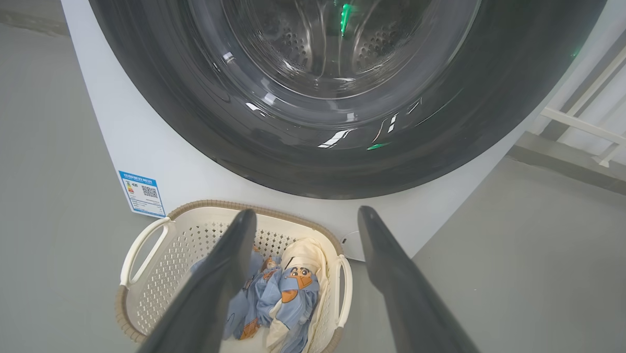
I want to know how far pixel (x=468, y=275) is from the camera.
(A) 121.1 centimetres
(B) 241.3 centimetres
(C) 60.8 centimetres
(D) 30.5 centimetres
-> C
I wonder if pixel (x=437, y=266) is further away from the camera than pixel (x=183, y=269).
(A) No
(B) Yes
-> B
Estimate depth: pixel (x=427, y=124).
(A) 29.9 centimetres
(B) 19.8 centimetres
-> A
